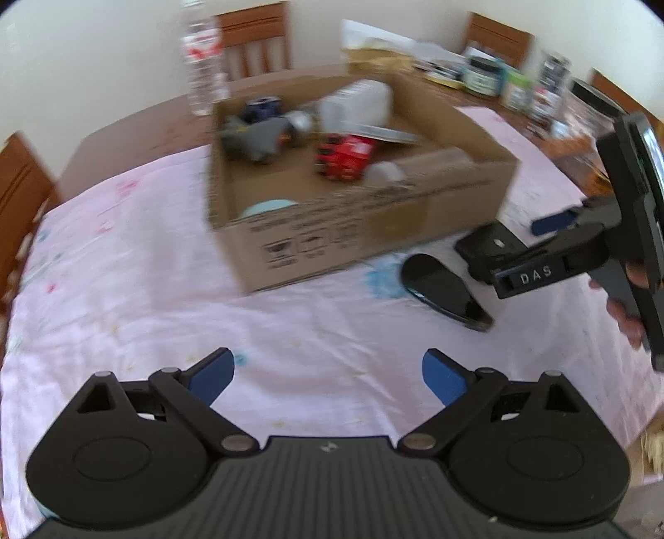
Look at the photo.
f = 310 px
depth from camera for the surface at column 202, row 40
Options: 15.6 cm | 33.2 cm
33.2 cm
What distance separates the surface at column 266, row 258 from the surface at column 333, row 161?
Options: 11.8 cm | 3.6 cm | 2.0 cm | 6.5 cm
11.8 cm
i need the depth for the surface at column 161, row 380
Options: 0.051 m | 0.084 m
0.084 m
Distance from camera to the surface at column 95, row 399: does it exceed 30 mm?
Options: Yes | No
Yes
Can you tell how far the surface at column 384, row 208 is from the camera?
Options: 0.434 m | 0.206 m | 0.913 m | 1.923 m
0.206 m
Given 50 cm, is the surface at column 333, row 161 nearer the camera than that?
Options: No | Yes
Yes
